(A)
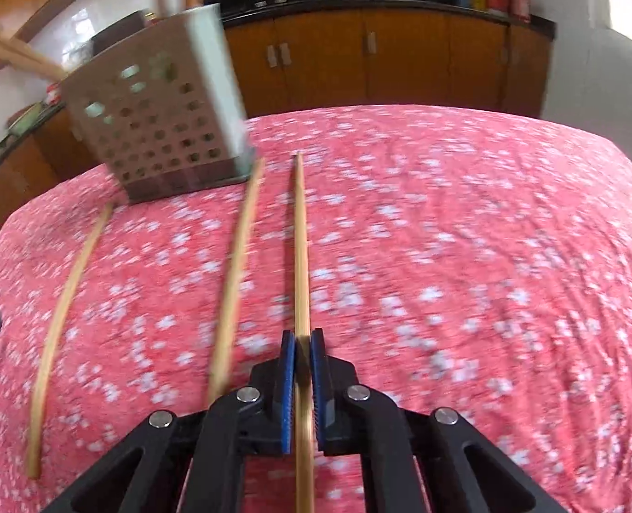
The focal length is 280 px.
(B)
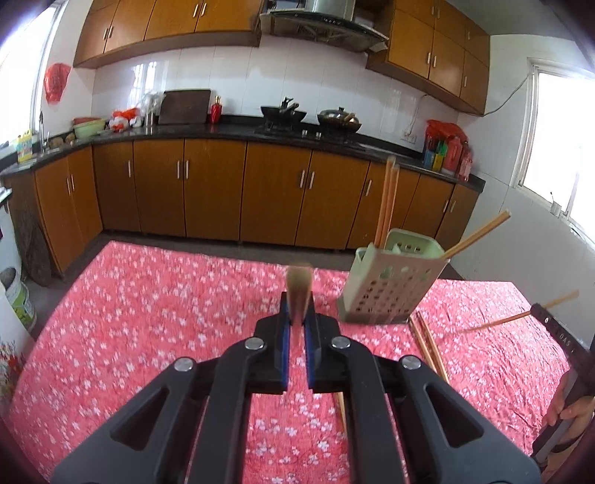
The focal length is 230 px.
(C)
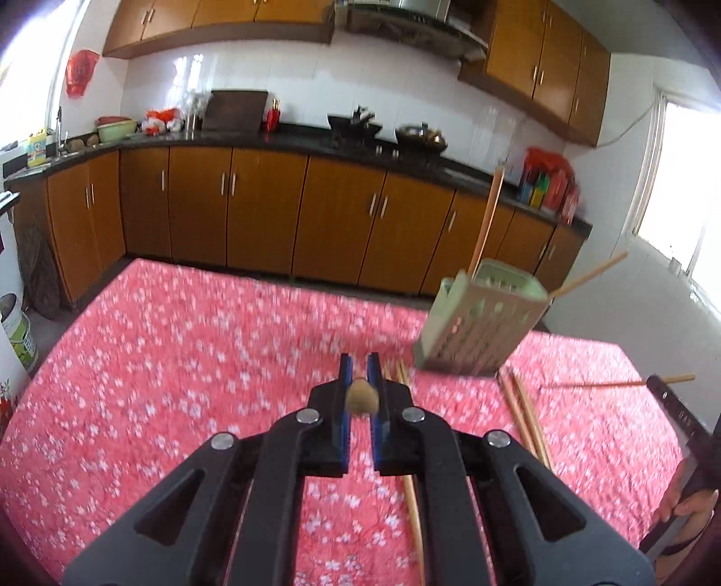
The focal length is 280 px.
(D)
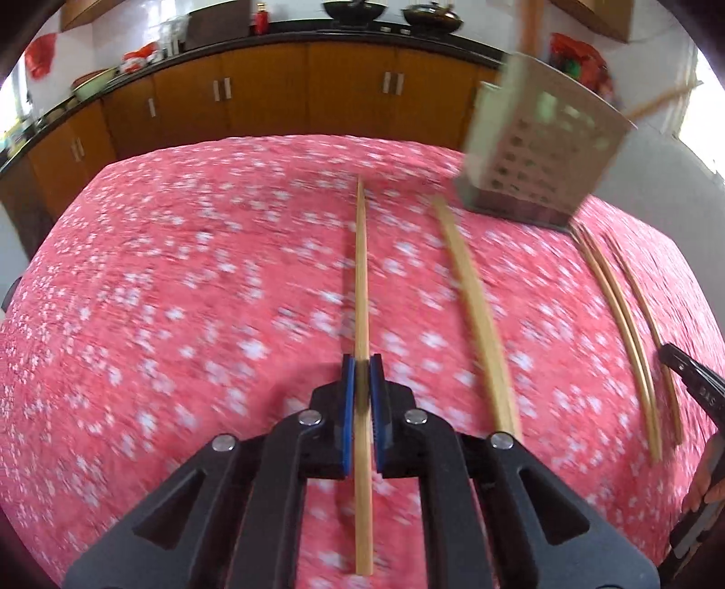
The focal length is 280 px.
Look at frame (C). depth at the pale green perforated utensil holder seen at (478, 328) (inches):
11.8
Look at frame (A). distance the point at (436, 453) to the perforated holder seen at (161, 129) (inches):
9.5
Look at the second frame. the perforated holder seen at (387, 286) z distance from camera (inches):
11.7
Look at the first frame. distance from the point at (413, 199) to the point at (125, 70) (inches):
8.9
